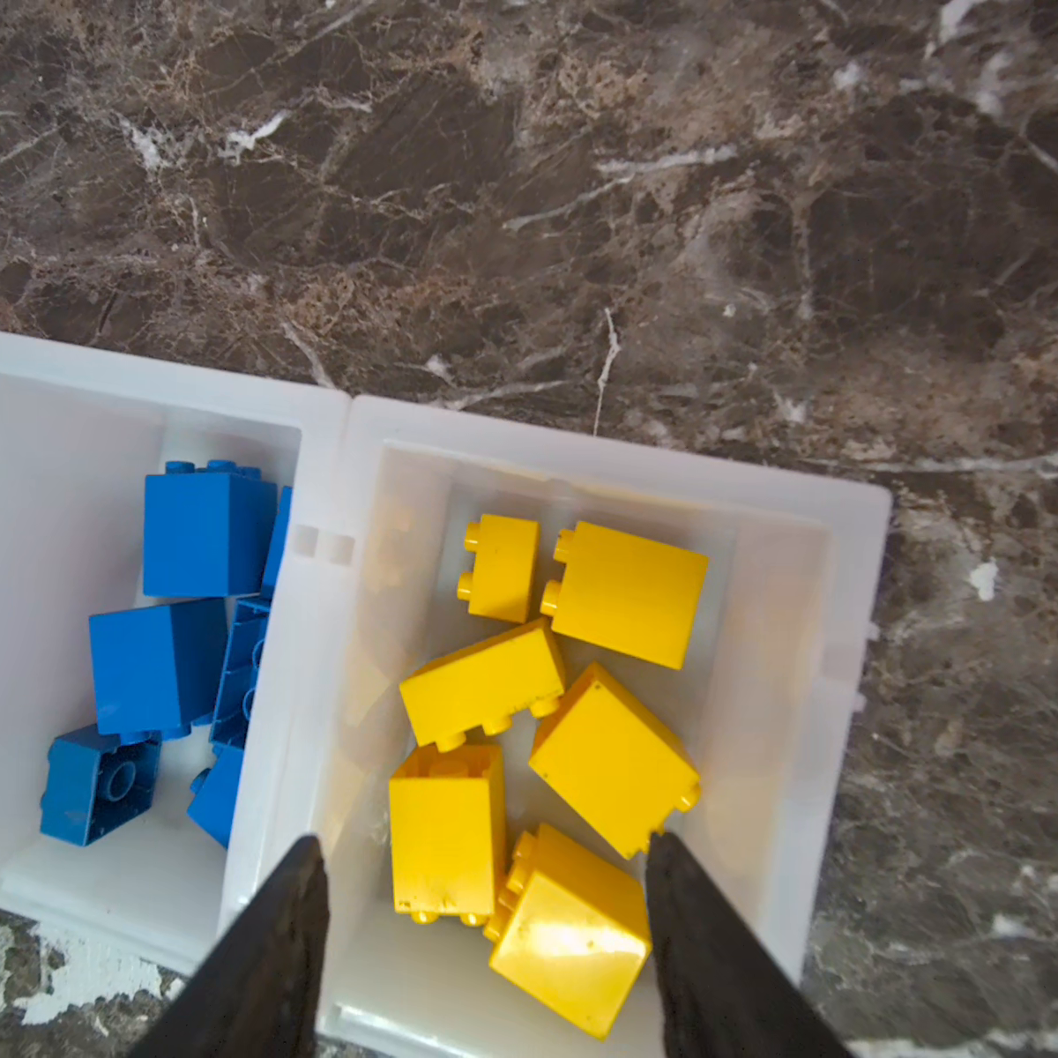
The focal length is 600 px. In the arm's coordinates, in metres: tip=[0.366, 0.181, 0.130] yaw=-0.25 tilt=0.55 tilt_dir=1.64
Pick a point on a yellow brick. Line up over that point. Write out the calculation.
Yellow brick: at (614, 762)
Spot straight below the gripper: (533, 722)
Offset right in the picture ≈ 0.024 m
Offset up in the picture ≈ -0.008 m
Picture right, in the arm's axes = (cos(yaw), sin(yaw)) = (cos(-0.25), sin(-0.25)) = (0.969, -0.247)
Picture up, in the arm's axes = (-sin(yaw), cos(yaw)) = (0.247, 0.969)
Move = offset right × picture right + offset up × picture up = 0.024 × (0.969, -0.247) + (-0.008) × (0.247, 0.969) = (0.021, -0.014) m
New position = tip + move = (0.366, 0.181) + (0.021, -0.014) = (0.387, 0.167) m
Length of the move = √(0.021² + (-0.014)²) = 0.025 m
Lined up to begin with (within 0.02 m)? 0.025 ≥ 0.02, so no
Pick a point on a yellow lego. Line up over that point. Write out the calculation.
Yellow lego: at (567, 931)
Spot straight below the gripper: (533, 722)
Offset right in the picture ≈ 0.009 m
Offset up in the picture ≈ -0.055 m
Picture right, in the arm's axes = (cos(yaw), sin(yaw)) = (cos(-0.25), sin(-0.25)) = (0.969, -0.247)
Picture up, in the arm's axes = (-sin(yaw), cos(yaw)) = (0.247, 0.969)
Move = offset right × picture right + offset up × picture up = 0.009 × (0.969, -0.247) + (-0.055) × (0.247, 0.969) = (-0.005, -0.056) m
New position = tip + move = (0.366, 0.181) + (-0.005, -0.056) = (0.361, 0.125) m
Length of the move = √((-0.005)² + (-0.056)²) = 0.056 m
Lined up to begin with (within 0.02 m)? 0.056 ≥ 0.02, so no
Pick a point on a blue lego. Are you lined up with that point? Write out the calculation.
Blue lego: at (102, 777)
Spot straight below the gripper: (533, 722)
Offset right in the picture ≈ -0.153 m
Offset up in the picture ≈ -0.025 m
Picture right, in the arm's axes = (cos(yaw), sin(yaw)) = (cos(-0.25), sin(-0.25)) = (0.969, -0.247)
Picture up, in the arm's axes = (-sin(yaw), cos(yaw)) = (0.247, 0.969)
Move = offset right × picture right + offset up × picture up = -0.153 × (0.969, -0.247) + (-0.025) × (0.247, 0.969) = (-0.154, 0.014) m
New position = tip + move = (0.366, 0.181) + (-0.154, 0.014) = (0.212, 0.195) m
Length of the move = √((-0.154)² + 0.014²) = 0.155 m
Lined up (within 0.02 m)? 0.155 ≥ 0.02, so no
